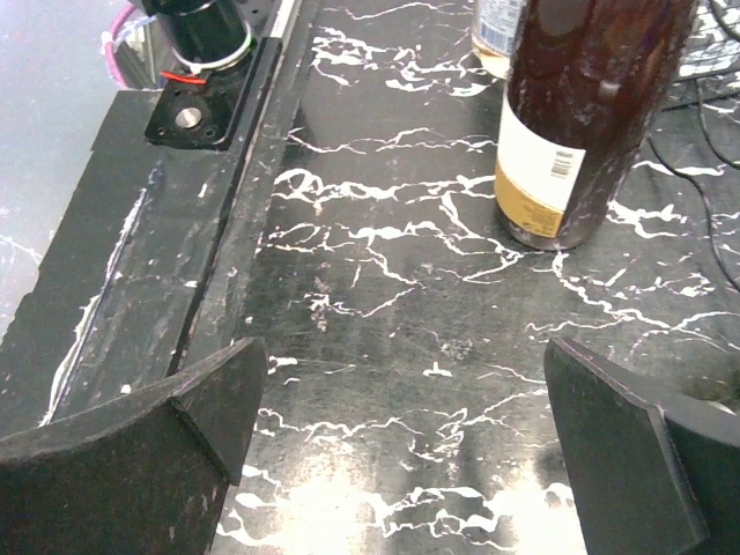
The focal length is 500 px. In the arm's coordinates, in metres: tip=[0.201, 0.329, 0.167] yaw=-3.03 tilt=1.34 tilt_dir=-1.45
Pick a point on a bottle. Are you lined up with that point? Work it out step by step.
Bottle: pixel (599, 46)
Where the gripper would land if lowered vertically: (420, 437)
Gap right in the picture ~ 0.076 m
Gap up in the picture ~ 0.115 m
Picture right, in the arm's axes = (cos(yaw), sin(yaw)) = (cos(-3.03), sin(-3.03)) = (-0.994, -0.111)
Picture up, in the arm's axes = (-sin(yaw), cos(yaw)) = (0.111, -0.994)
Move = gap right * picture right + gap up * picture up = 0.076 * (-0.994, -0.111) + 0.115 * (0.111, -0.994) = (-0.063, -0.123) m
Target = tip + move = (0.201, 0.329) + (-0.063, -0.123) = (0.138, 0.206) m
Distance to move = sqrt((-0.063)**2 + (-0.123)**2) = 0.138 m
Lined up (within 0.02 m)? 0.138 >= 0.02, so no
